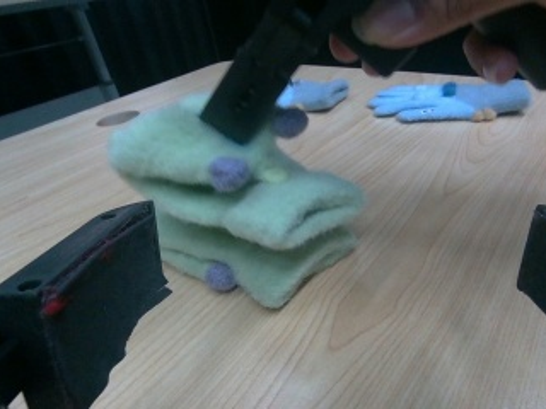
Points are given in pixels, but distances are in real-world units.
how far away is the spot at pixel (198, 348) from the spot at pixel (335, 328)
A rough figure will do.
Around 59 mm, point to point.
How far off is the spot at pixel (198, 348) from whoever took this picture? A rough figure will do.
That's 161 mm.
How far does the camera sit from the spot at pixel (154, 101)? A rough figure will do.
501 mm or so.
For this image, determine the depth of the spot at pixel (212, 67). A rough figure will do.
Roughly 623 mm from the viewpoint.
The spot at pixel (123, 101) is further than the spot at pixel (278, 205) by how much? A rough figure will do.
375 mm more distance.
